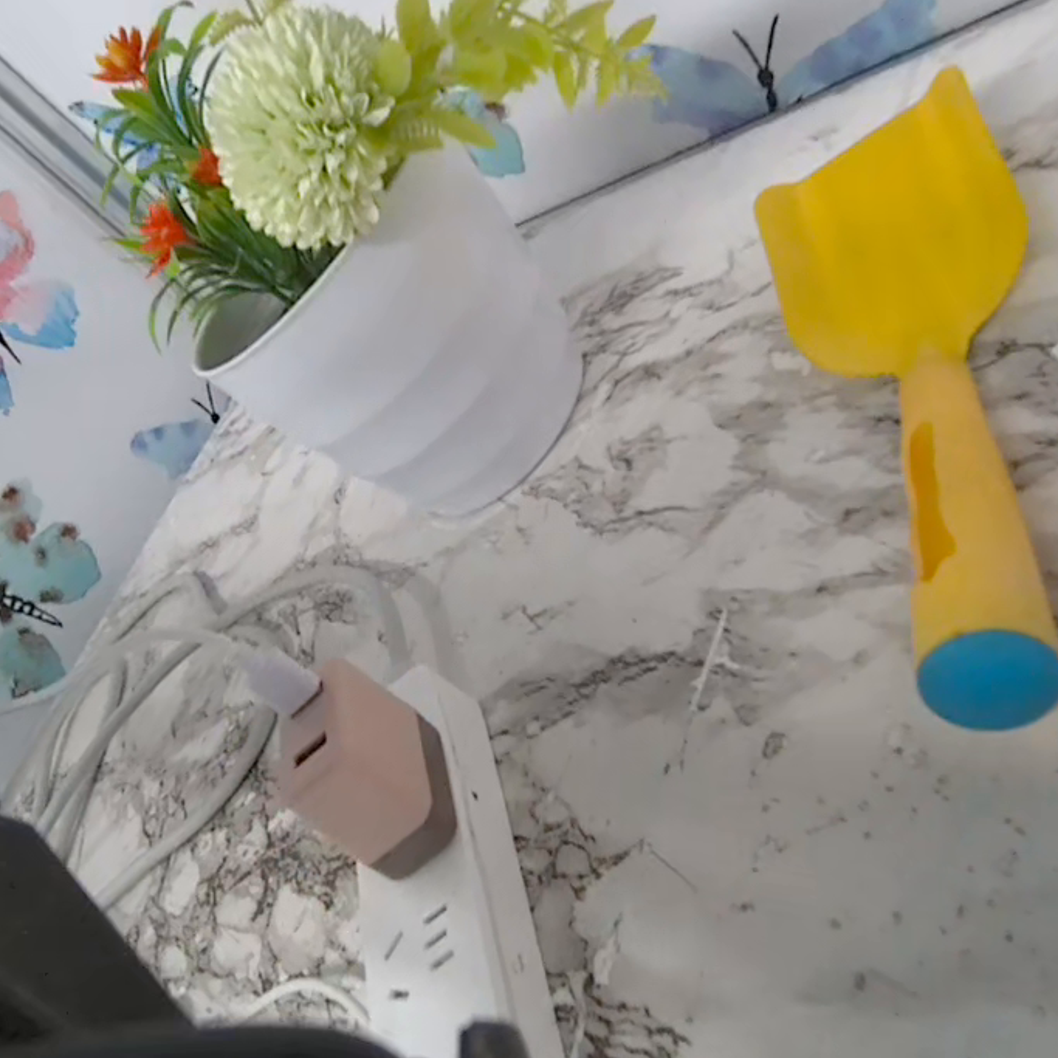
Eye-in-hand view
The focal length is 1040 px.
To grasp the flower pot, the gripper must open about 10.6 cm.
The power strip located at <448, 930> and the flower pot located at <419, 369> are 17.6 cm apart.
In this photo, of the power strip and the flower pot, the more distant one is the flower pot.
